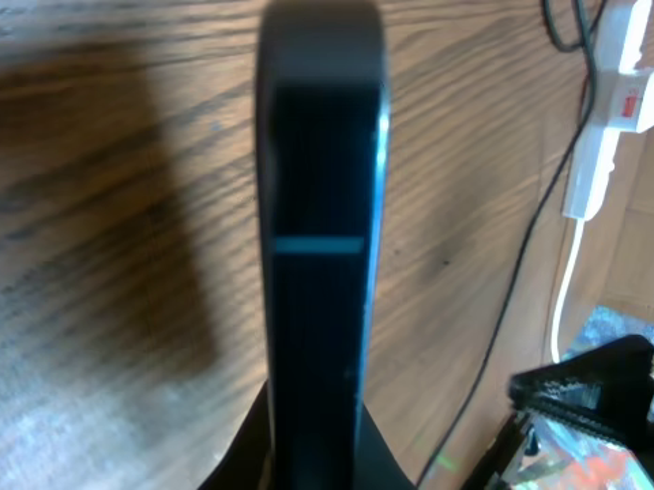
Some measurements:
Q: Please determine whether pixel <645, 234> is closer to the camera than pixel <244, 41>. Reply YES or NO.
A: NO
Q: How far off is pixel <533, 34> from whoever took this picture (centimeters)?
A: That's 29.3 cm.
Q: Please tell me the depth of pixel <431, 320> as seen from the camera. (in centimeters)
A: 30.5 cm, roughly.
